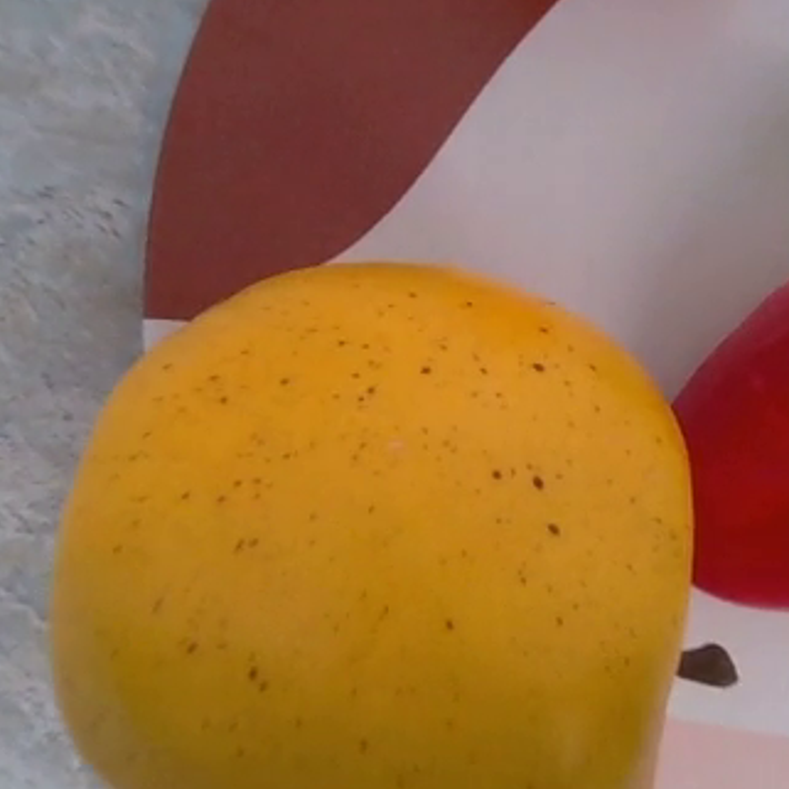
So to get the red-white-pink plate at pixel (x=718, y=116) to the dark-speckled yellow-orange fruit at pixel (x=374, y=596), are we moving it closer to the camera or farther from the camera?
closer
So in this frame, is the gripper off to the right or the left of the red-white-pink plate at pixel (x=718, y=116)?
left
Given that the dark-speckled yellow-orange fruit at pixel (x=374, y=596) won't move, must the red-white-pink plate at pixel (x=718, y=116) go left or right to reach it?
left
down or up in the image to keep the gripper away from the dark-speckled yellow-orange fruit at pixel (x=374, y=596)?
down
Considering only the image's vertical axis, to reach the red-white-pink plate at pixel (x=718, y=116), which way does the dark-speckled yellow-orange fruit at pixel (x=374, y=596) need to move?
up
